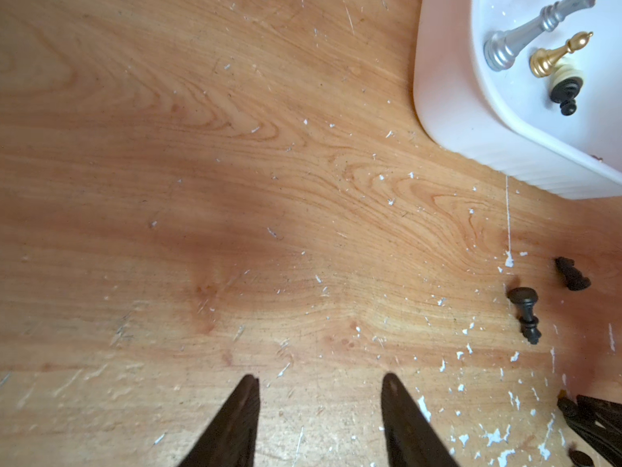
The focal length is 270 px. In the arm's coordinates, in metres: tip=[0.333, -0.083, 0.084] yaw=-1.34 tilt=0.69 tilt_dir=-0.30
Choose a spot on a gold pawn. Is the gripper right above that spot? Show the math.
Gold pawn: pixel (543, 61)
Spot straight below the gripper: (274, 339)
Error right in the image ≈ 0.247 m
Error up in the image ≈ 0.216 m
Image right, in the arm's axes = (cos(yaw), sin(yaw)) = (cos(-1.34), sin(-1.34)) = (0.229, -0.973)
Image up, in the arm's axes = (-sin(yaw), cos(yaw)) = (0.973, 0.229)
Move = error right × image right + error up × image up = 0.247 × (0.229, -0.973) + 0.216 × (0.973, 0.229) = (0.267, -0.191) m
Target = tip + move = (0.333, -0.083) + (0.267, -0.191) = (0.600, -0.274) m
Distance to move = √(0.267² + (-0.191)²) = 0.328 m
Lined up (within 0.02 m)? 0.328 ≥ 0.02, so no
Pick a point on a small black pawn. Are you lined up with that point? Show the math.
Small black pawn: pixel (521, 296)
Spot straight below the gripper: (274, 339)
Error right in the image ≈ 0.202 m
Error up in the image ≈ 0.015 m
Image right, in the arm's axes = (cos(yaw), sin(yaw)) = (cos(-1.34), sin(-1.34)) = (0.229, -0.973)
Image up, in the arm's axes = (-sin(yaw), cos(yaw)) = (0.973, 0.229)
Move = error right × image right + error up × image up = 0.202 × (0.229, -0.973) + 0.015 × (0.973, 0.229) = (0.061, -0.193) m
Target = tip + move = (0.333, -0.083) + (0.061, -0.193) = (0.394, -0.276) m
Distance to move = √(0.061² + (-0.193)²) = 0.202 m
Lined up (within 0.02 m)? 0.202 ≥ 0.02, so no
